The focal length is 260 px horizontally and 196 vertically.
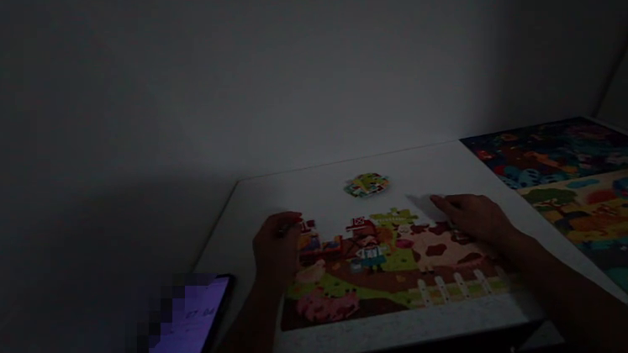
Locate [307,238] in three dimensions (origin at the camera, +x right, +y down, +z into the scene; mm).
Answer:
(-6, 128, 445)

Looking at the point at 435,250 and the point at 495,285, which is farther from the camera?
the point at 435,250

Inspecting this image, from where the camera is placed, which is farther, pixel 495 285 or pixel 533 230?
pixel 533 230

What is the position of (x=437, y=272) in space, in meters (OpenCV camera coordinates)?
(0.167, 0.171, 0.349)

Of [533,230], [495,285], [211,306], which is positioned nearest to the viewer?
[495,285]

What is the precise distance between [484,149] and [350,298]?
0.47m

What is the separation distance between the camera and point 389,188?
0.51 m

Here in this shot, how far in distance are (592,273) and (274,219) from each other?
1.396 feet

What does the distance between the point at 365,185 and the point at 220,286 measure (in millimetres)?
302

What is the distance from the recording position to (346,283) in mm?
387

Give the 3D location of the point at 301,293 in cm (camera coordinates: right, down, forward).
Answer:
(-1.2, 21.0, 39.7)

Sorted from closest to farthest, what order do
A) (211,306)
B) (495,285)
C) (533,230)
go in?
(495,285) < (533,230) < (211,306)

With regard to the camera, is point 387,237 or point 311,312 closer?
point 311,312

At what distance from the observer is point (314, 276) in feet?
1.36

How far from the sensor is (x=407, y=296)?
1.114ft

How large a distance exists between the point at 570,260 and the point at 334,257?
32.4 cm

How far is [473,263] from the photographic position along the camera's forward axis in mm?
339

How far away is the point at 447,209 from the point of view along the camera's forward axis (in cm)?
38.3

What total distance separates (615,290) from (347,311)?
315 mm

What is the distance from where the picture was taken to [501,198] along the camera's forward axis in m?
0.41

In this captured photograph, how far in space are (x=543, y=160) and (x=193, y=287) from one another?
0.67 meters

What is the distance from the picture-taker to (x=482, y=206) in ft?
1.15

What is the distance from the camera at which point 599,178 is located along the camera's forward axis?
0.37m
